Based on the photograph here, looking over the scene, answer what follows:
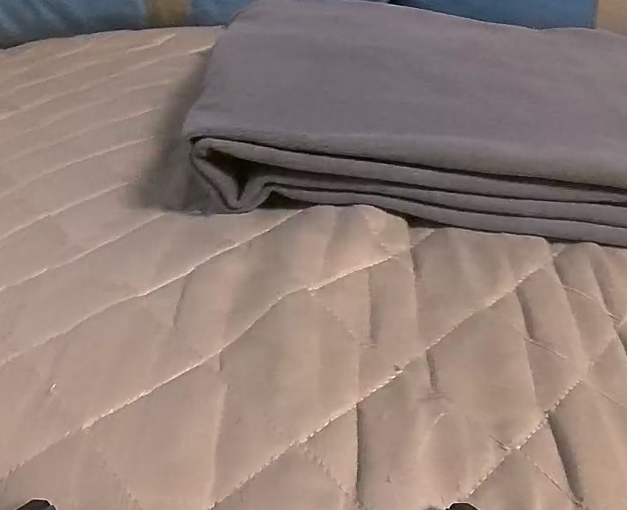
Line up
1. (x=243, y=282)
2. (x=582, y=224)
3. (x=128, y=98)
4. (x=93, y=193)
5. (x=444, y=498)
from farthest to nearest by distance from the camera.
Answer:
1. (x=128, y=98)
2. (x=93, y=193)
3. (x=582, y=224)
4. (x=243, y=282)
5. (x=444, y=498)

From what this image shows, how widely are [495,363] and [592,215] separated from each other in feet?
0.34

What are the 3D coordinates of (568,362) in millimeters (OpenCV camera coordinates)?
(91, 34, 197)

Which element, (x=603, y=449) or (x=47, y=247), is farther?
(x=47, y=247)

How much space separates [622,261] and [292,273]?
150mm

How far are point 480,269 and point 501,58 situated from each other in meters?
0.16

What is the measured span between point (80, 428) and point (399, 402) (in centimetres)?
10.0

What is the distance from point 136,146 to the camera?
331mm

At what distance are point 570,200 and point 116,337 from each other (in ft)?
0.65

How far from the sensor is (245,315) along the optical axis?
213 mm

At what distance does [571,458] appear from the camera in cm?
16.4

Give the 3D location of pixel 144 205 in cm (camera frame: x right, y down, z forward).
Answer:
(-7.9, -2.5, 27.7)

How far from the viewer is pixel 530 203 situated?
25.4cm

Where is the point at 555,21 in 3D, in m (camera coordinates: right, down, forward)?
(0.220, -0.219, 0.488)

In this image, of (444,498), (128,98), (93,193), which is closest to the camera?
(444,498)

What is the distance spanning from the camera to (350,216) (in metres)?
0.26

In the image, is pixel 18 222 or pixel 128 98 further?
pixel 128 98

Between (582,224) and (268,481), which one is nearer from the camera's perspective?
(268,481)

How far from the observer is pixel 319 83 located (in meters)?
0.28

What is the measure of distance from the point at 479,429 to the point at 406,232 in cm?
10.3

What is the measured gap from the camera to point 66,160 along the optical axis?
0.32 meters

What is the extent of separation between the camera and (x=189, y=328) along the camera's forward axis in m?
0.21

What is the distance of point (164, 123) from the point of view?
355mm
